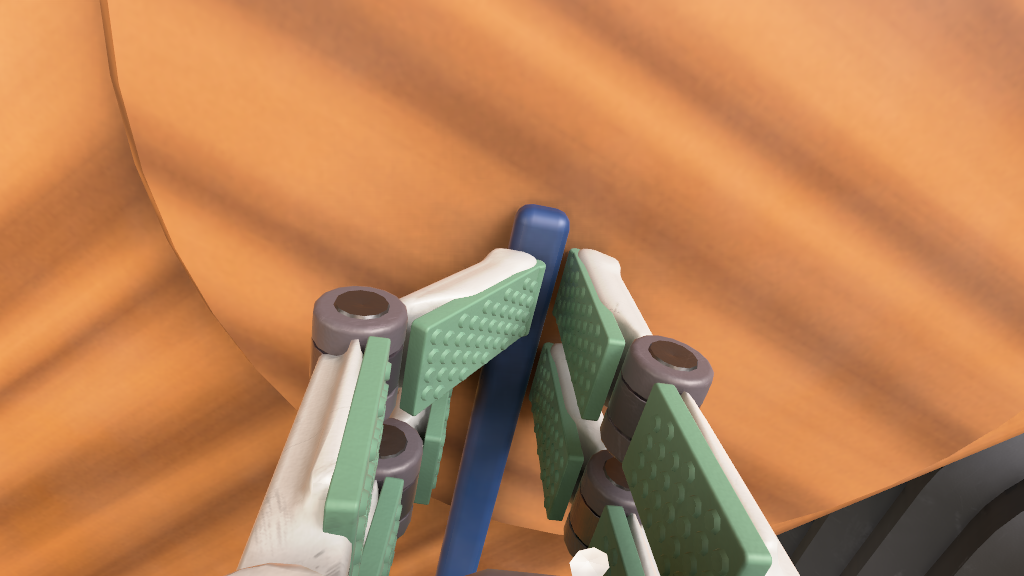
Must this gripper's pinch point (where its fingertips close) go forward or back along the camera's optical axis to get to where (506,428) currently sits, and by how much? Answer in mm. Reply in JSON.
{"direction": "forward", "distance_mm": 22}

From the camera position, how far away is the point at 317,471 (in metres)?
0.06

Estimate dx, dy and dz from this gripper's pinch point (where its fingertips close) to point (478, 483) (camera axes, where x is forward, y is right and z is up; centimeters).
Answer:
(3.2, -0.9, -4.4)

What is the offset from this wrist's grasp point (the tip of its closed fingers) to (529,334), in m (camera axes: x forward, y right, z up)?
(0.008, 0.006, 0.005)

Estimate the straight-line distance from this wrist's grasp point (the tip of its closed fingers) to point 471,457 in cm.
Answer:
4.6

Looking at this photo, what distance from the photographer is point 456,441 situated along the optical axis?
172 mm

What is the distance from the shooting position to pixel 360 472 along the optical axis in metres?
0.06

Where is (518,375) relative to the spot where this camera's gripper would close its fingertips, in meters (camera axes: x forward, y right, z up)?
(0.014, 0.003, -0.007)

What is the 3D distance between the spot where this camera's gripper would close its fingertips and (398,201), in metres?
0.05

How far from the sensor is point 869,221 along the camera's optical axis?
0.14 meters

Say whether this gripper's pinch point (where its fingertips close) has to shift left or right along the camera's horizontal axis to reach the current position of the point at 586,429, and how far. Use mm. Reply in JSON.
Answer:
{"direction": "right", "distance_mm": 18}

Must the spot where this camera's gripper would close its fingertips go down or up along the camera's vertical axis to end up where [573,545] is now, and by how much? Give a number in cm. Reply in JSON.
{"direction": "down", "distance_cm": 3.9}

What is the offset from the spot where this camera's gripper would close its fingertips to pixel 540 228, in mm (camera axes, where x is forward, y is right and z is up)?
(-6, 8, 31)

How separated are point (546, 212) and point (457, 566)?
0.13 meters

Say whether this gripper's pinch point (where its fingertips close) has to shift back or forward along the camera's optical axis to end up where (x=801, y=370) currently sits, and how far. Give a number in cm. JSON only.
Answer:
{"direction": "forward", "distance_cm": 2.8}

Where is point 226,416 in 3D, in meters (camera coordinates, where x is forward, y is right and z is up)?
(0.189, -0.101, -0.046)

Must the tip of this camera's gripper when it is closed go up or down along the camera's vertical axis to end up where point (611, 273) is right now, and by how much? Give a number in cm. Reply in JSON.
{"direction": "up", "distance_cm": 2.1}

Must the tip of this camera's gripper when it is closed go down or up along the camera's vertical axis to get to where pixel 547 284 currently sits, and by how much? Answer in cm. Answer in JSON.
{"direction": "up", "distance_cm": 1.8}
